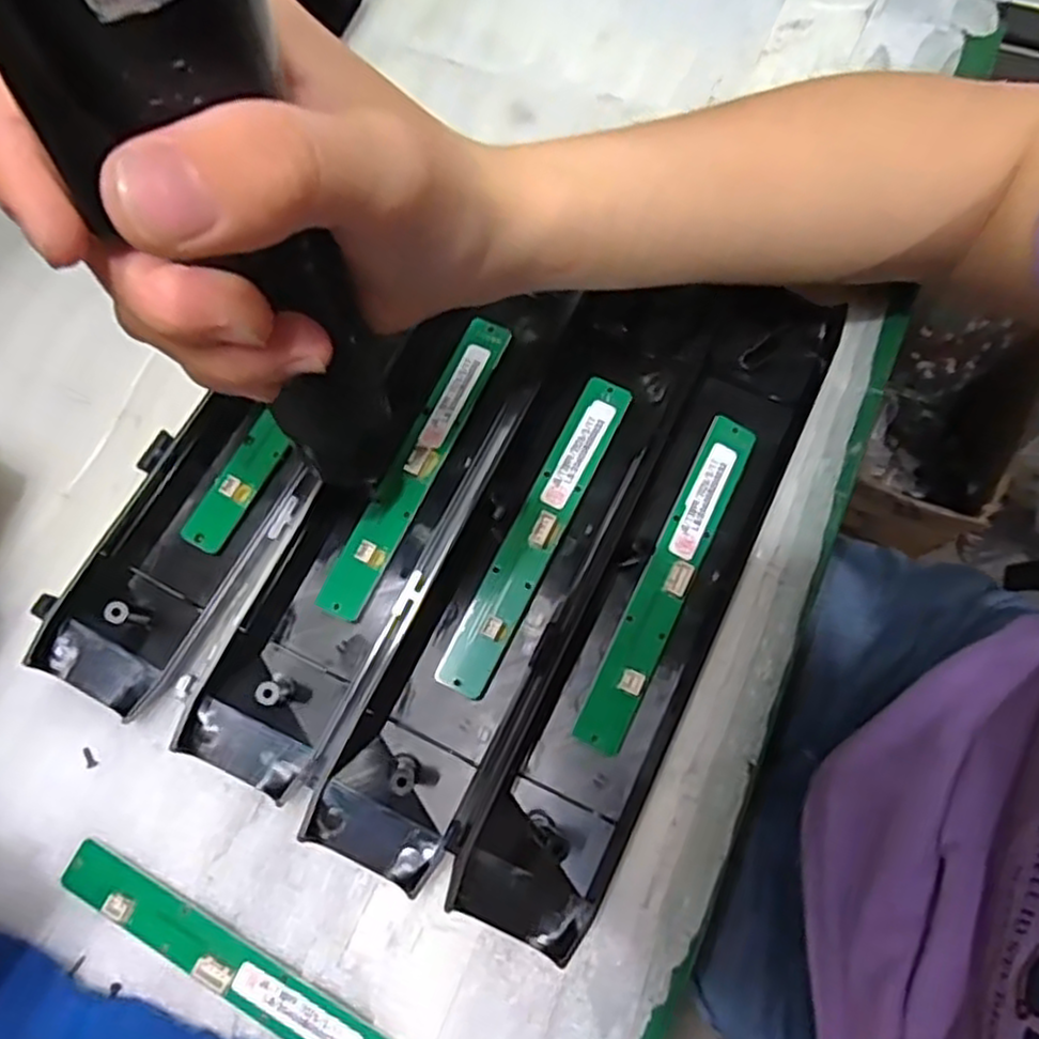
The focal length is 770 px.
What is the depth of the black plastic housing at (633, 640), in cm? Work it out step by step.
Edge pixels: (728, 290), (463, 913)
True size ≈ 26.1 cm
Apparent size = √((728 - 463)² + (913 - 290)²) = 677 px
Depth = focal length × true size / apparent size = 770 × 26.1 / 677 = 29.7 cm
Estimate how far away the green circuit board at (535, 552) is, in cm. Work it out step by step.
Edge pixels: (609, 382), (456, 691)
True size ≈ 13.7 cm
Apparent size = √((609 - 456)² + (691 - 382)²) = 345 px
Depth = focal length × true size / apparent size = 770 × 13.7 / 345 = 30.6 cm
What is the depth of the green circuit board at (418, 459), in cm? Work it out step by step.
Edge pixels: (494, 322), (333, 616)
True size ≈ 13.8 cm
Apparent size = √((494 - 333)² + (616 - 322)²) = 335 px
Depth = focal length × true size / apparent size = 770 × 13.8 / 335 = 31.7 cm
